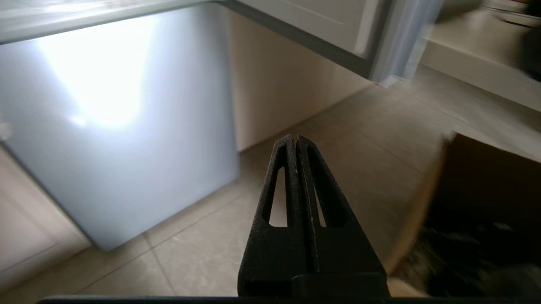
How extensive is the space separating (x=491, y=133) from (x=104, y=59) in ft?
6.252

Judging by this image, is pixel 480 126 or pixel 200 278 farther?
pixel 480 126

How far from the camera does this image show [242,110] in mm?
1151

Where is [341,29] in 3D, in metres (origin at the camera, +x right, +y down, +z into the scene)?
(0.108, -0.190, 0.420)

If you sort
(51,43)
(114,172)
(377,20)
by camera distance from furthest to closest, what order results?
(114,172) > (51,43) > (377,20)

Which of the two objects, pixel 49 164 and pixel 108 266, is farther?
pixel 108 266

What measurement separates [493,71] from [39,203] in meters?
1.141

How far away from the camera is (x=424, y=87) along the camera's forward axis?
1.863m

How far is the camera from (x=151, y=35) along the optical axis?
0.683m

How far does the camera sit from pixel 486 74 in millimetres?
393

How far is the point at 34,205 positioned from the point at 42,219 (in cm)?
6.8

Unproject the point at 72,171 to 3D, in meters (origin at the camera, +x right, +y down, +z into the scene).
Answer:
(-0.546, 0.053, 0.750)

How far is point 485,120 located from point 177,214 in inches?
71.44

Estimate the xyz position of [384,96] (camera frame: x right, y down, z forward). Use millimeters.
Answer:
(738, -363, 1776)

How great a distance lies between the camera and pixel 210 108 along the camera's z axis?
0.935 meters

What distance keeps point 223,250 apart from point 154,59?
2.333 ft

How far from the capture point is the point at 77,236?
980 mm

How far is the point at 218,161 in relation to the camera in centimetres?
111.4

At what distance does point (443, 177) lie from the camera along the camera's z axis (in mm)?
1048

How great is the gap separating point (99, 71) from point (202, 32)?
0.285 metres

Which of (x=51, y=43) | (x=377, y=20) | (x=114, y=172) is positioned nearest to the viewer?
(x=377, y=20)

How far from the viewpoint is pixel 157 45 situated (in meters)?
0.707

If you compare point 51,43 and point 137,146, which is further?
point 137,146
